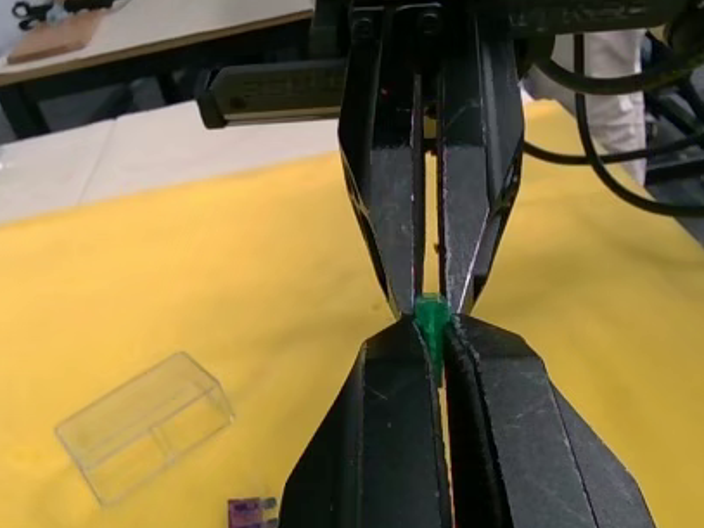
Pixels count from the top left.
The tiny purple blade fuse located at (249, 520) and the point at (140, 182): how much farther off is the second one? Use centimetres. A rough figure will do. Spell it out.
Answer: Thirty-three centimetres
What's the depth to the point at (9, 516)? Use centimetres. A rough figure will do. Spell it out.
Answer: Twenty-eight centimetres
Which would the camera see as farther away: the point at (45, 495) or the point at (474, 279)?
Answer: The point at (45, 495)
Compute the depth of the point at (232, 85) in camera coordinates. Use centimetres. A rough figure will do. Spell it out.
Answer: Seventeen centimetres
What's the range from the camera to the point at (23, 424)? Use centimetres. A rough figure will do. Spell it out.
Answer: Thirty-two centimetres
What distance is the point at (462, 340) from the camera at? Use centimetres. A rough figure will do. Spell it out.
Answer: Nine centimetres
